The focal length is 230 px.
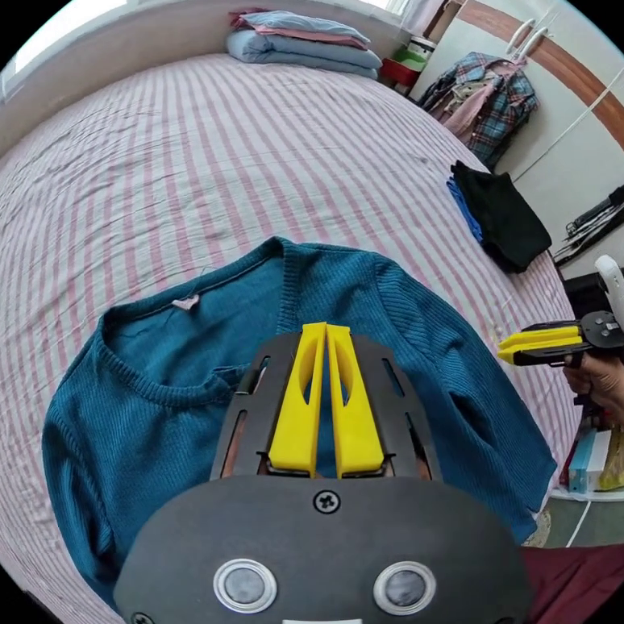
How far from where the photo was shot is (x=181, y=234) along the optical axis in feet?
0.933

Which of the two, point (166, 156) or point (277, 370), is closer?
point (277, 370)

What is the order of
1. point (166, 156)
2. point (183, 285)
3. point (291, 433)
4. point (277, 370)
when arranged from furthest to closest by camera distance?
point (166, 156), point (183, 285), point (277, 370), point (291, 433)

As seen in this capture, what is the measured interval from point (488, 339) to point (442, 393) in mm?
201

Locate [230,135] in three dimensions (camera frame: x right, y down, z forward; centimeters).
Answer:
(-17.2, -36.9, 37.9)

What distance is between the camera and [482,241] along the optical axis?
416mm

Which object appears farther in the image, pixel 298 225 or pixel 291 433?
pixel 298 225

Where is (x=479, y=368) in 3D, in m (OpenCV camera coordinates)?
(0.270, 0.087, 0.300)

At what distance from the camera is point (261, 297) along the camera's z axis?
0.906 ft

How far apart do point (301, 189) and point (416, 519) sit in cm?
41.4

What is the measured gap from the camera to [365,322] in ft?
0.932

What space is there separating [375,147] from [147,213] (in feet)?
1.687

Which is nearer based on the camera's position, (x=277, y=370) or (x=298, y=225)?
(x=277, y=370)

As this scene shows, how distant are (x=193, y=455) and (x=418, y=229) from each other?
0.497 meters

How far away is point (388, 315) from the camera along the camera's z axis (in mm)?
288

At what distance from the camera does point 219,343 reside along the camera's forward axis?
9.80 inches

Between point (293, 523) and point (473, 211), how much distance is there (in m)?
0.621

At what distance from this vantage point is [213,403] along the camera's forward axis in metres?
0.221

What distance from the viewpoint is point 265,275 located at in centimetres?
28.6

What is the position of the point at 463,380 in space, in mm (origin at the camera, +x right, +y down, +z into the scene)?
(202, 90, 254)

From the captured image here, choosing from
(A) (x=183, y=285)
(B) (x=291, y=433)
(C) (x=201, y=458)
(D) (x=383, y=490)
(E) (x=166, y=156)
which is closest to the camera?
(D) (x=383, y=490)

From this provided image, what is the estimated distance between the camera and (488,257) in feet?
1.388

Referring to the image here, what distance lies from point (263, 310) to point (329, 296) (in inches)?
3.36
